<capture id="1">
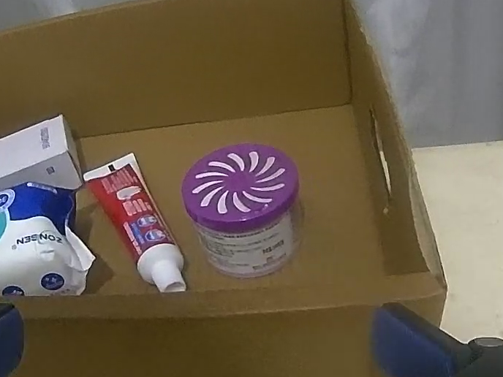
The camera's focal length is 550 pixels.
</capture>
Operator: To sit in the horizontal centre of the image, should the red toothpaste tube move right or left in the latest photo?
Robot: right
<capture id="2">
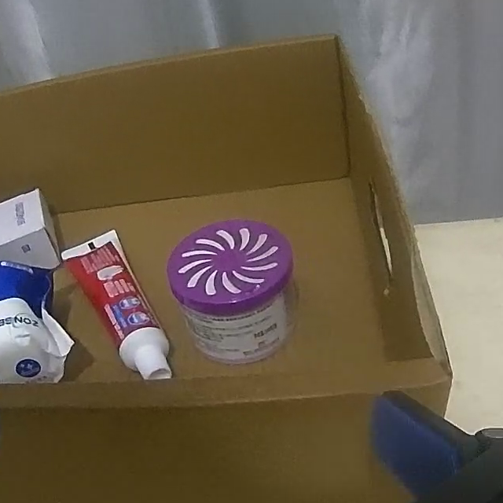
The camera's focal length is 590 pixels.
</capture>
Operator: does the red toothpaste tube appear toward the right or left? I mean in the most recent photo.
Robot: left
